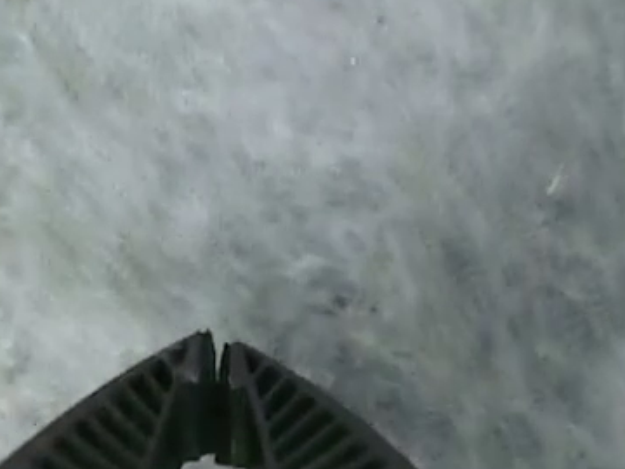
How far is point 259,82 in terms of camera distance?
0.14 metres

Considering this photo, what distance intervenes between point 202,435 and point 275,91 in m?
0.06

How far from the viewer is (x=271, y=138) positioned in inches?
5.60

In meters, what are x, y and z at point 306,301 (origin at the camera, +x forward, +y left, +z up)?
(0.137, 0.001, -0.012)

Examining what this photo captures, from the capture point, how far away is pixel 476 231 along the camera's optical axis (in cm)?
13.8

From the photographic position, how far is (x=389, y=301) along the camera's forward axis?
0.14 m

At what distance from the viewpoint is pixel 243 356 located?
0.401ft

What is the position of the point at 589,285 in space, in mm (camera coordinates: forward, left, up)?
(137, -46, -9)

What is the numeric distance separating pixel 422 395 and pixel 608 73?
0.06m

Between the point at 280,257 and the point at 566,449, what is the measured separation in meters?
0.06

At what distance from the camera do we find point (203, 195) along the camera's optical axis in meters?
0.14

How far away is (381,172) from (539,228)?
0.093 feet

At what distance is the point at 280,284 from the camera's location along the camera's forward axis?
0.14 metres

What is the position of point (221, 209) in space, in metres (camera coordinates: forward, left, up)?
(0.141, 0.016, 0.005)

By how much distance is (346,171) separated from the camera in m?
0.14

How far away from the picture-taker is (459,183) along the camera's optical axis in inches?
5.49

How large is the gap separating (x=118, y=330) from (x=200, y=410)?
0.092ft
